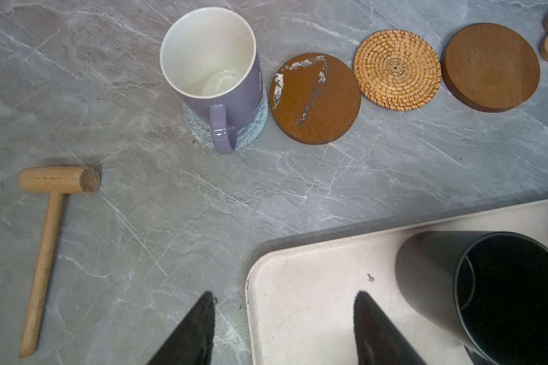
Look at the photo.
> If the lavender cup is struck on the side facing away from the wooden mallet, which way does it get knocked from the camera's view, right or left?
left
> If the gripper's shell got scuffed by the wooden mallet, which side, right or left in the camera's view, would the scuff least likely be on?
right
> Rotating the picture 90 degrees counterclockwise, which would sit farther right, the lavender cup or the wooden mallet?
the wooden mallet
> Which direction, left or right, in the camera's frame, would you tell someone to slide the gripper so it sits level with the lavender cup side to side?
left
